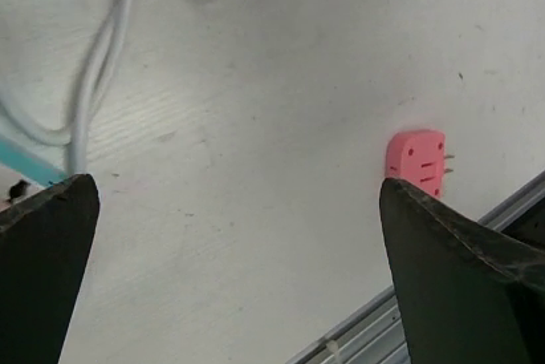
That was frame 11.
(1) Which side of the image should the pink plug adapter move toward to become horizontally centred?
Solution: left
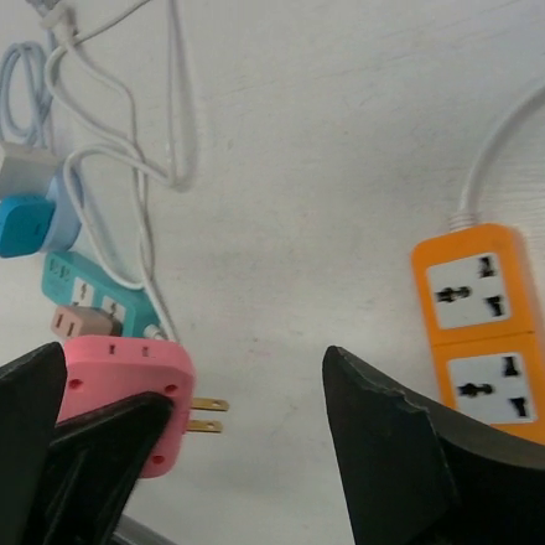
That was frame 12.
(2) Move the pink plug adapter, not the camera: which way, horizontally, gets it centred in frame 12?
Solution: right
